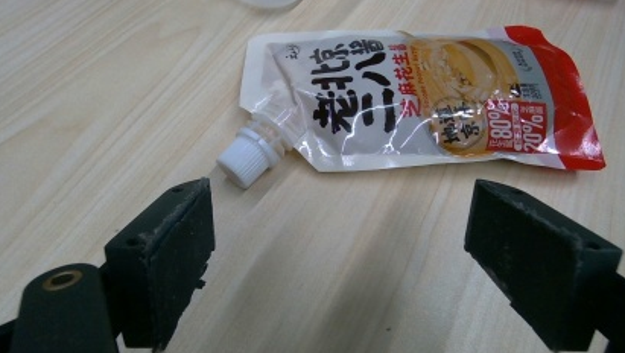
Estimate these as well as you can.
the surface at 216,330 distance from lens: 11.7cm
d(the spouted sauce pouch near 423,96, the surface at 14,35): 21.4cm
the surface at 174,189 distance from the surface at 216,330: 5.9cm
distance from the surface at 504,92 to the surface at 415,25: 7.3cm
straight-line distance the surface at 347,306 to the surface at 195,35: 15.9cm
closer: the surface at 14,35 or the spouted sauce pouch near 423,96: The spouted sauce pouch near 423,96
